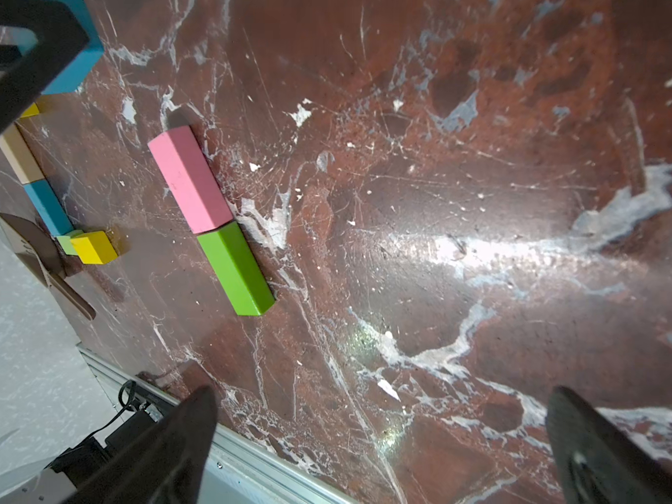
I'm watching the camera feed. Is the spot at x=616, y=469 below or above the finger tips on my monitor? below
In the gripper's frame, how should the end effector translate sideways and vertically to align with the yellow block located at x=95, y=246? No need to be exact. 293 mm to the left and 95 mm down
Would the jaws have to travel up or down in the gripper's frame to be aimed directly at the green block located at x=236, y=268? down
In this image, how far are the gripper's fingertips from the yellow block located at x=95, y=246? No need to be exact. 380 mm
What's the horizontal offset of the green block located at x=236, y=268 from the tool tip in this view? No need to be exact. 94 mm to the left
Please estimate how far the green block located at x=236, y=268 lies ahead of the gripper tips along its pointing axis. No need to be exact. 112 mm
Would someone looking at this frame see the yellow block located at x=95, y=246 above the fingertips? yes
